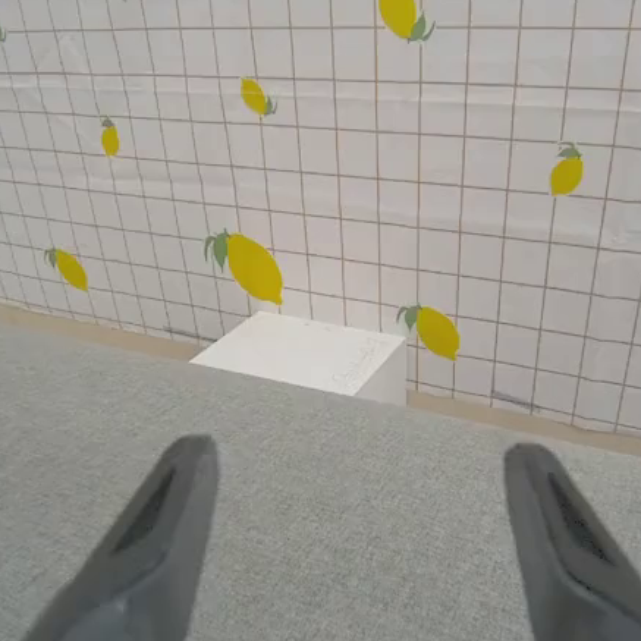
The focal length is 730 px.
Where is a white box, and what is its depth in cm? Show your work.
Pixel: (305, 360)
Edge pixels: (222, 337), (405, 371)
Size in the image = sqrt((405 - 222)**2 + (371 - 337)**2) = 186 px
Real size ~ 23.5 cm
Depth = focal length * real size / size in the image = 730 * 23.5 / 186 = 92.2 cm
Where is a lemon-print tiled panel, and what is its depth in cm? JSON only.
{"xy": [423, 88], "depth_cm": 74.0}
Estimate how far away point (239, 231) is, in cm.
92.7
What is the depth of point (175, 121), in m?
0.890
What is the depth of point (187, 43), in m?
0.833
